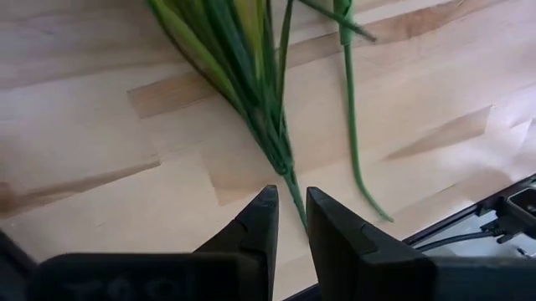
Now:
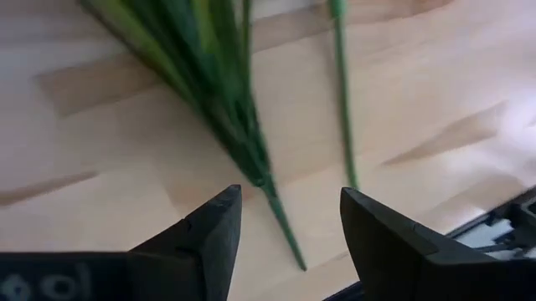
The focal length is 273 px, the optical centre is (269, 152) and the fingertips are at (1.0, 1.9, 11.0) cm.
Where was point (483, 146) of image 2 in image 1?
[473, 143]
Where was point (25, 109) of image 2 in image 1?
[118, 114]
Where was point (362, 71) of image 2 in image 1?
[367, 83]
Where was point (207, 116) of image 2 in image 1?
[250, 122]
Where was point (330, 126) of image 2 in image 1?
[340, 127]
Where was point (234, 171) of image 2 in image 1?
[263, 163]
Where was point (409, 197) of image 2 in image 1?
[405, 188]
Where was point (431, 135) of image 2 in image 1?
[426, 133]
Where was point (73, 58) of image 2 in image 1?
[156, 76]
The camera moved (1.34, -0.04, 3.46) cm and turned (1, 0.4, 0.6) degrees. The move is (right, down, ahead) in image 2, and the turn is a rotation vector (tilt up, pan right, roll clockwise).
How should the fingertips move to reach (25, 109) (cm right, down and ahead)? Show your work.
In image 1: (118, 114)
Lens distortion: small
Corrected for the turn = (118, 114) rotated by (-1, -0.4, -0.6) degrees = (115, 120)
Disparity in x = 115 - 25 = 90 px
Pixels from centre = 115 - 269 = -154 px
Depth = (focal length * move right - pixels from centre * move ahead) / disparity = (273 * 1.34 - (-154) * 3.46) / 90 = (365.82 - (-532.84)) / 90 = 898.66 / 90 = 10.0 cm
Right of the camera ≈ -9.1 cm
Down from the camera ≈ -1.6 cm
Offset = (right, down, depth) - fingertips = (-9.1, -1.6, 10.0) - (1.0, 1.9, 11.0) = (-10.1, -3.5, -1.0) cm
Would closing now pinch that exact spot? no
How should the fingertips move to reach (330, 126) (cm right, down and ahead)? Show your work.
In image 1: (340, 127)
Lens distortion: small
Corrected for the turn = (340, 127) rotated by (-1, -0.4, -0.6) degrees = (338, 131)
Disparity in x = 338 - 330 = 8 px, too small to triangulate
Depth ≈ 15.3 cm
Right of the camera = (x - centre x) * depth / focal length = (330 - 269) * 15.3 / 273 = 3.4 cm
Down from the camera = (y - centre y) * depth / focal length = (126 - 152) * 15.3 / 273 = -1.5 cm
Offset = (right, down, depth) - fingertips = (3.4, -1.5, 15.3) - (1.0, 1.9, 11.0) = (2.4, -3.4, 4.3) cm
Would closing now pinch that exact spot? no
